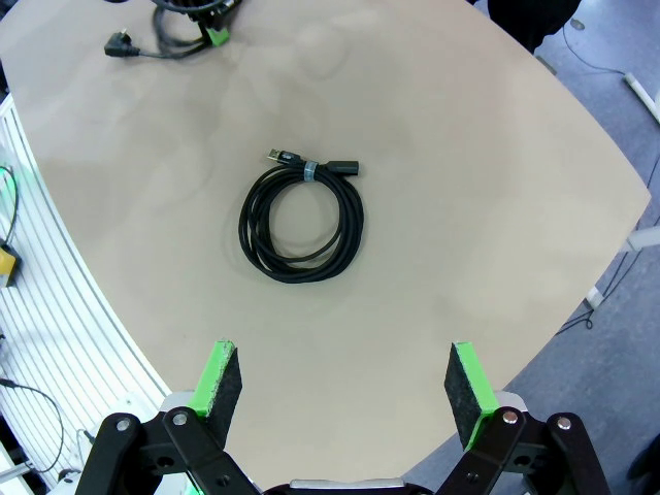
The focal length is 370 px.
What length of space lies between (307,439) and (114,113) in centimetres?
47.4

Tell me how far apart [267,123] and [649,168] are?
5.551 feet

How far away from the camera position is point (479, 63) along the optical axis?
38.7 centimetres

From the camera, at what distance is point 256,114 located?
0.402 m

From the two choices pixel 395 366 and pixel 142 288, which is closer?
pixel 395 366

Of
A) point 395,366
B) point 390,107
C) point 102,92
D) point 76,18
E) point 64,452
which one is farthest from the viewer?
point 64,452

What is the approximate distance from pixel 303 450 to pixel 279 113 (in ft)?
1.218

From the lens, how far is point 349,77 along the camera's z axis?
15.65 inches

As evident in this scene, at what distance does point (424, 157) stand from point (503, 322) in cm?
19.4

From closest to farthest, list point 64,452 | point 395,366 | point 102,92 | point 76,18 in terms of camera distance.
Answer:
point 395,366 → point 102,92 → point 76,18 → point 64,452

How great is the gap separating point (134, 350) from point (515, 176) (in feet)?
1.961

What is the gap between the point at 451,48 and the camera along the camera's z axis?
1.284ft

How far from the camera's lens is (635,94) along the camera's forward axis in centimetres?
121.9

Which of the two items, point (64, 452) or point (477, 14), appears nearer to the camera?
point (477, 14)

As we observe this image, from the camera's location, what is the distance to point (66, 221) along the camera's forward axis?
41.3 centimetres

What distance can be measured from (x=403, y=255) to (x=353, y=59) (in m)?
0.237

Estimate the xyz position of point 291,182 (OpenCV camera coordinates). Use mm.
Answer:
(-42, -77, 380)

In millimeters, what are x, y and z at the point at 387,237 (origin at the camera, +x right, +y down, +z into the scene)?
(56, -20, 379)

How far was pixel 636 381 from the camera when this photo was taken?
1.126 meters

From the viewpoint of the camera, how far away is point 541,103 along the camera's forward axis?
1.236 feet

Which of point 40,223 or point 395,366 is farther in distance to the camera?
point 40,223

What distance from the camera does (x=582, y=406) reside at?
115.1 cm

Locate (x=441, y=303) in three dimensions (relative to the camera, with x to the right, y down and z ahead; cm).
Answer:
(11.2, 4.8, 36.9)
